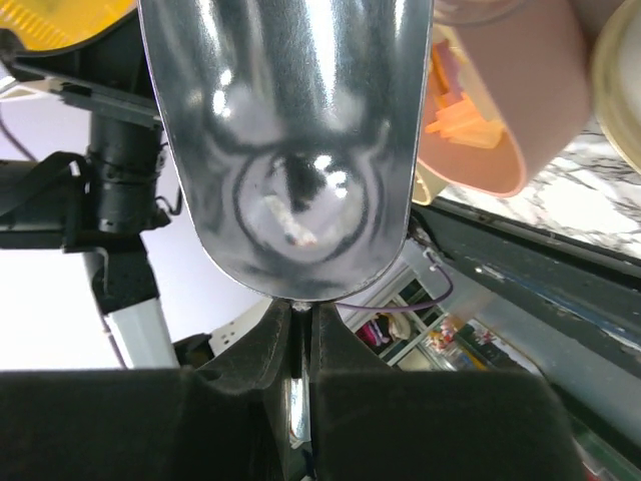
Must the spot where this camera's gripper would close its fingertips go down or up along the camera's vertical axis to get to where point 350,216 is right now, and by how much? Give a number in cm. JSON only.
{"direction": "up", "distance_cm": 2.6}

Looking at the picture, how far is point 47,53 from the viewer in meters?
0.256

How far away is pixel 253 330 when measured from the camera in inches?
3.93

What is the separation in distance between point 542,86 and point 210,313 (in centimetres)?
82.3

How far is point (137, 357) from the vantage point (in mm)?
444

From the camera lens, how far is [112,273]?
0.362m

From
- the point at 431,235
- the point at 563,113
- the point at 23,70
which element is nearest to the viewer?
the point at 563,113

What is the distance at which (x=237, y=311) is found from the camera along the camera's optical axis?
0.878 meters

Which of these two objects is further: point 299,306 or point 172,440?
point 299,306

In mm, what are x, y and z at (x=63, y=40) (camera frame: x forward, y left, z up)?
(508, 339, 264)

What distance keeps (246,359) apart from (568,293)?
1.014 feet

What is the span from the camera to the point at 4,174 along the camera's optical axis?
0.288m

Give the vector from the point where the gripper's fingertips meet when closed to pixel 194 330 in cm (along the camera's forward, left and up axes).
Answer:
(70.9, 27.5, -17.2)

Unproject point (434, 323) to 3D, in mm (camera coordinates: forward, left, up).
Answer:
(2799, -791, -574)

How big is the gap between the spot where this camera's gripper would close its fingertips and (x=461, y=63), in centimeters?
12.7

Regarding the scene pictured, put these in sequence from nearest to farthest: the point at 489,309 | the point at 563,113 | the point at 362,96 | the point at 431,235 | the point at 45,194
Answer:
the point at 362,96, the point at 563,113, the point at 45,194, the point at 431,235, the point at 489,309

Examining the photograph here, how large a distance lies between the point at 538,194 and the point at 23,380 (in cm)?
26.0

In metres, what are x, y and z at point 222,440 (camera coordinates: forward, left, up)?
(0.041, 0.011, -0.021)

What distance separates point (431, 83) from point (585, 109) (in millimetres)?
81

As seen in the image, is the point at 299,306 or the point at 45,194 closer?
the point at 299,306

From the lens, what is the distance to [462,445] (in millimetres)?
30

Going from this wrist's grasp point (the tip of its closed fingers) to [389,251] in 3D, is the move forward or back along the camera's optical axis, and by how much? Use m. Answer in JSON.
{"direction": "back", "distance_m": 0.042}

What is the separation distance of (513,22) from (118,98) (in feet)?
0.838

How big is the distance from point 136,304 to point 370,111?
38.5 centimetres

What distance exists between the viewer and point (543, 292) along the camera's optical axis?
0.348 m

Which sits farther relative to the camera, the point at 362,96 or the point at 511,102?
the point at 511,102

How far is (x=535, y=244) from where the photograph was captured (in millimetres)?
296
